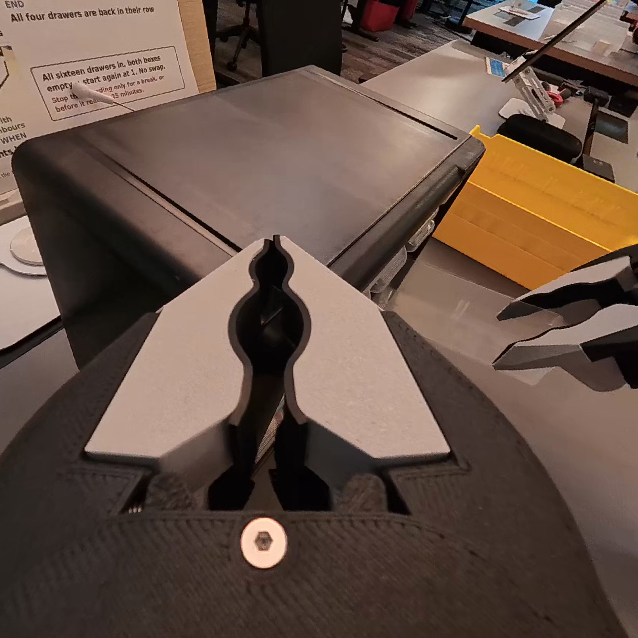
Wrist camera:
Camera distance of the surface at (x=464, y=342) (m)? 0.361 m
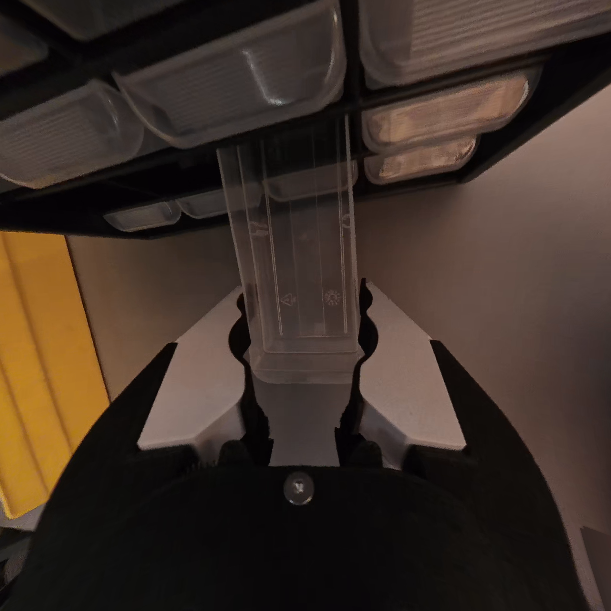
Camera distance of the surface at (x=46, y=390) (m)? 0.235 m
